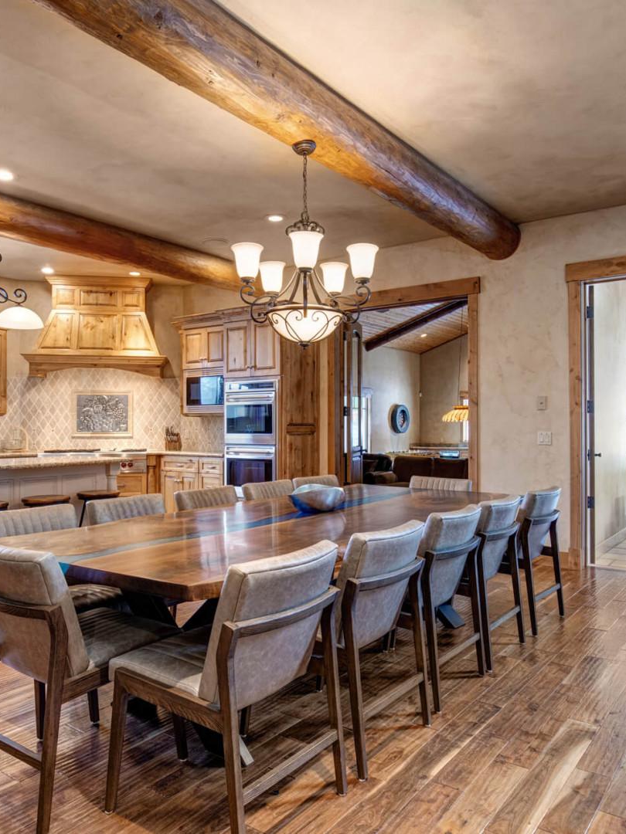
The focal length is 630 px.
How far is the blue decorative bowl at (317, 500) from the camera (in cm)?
339.1
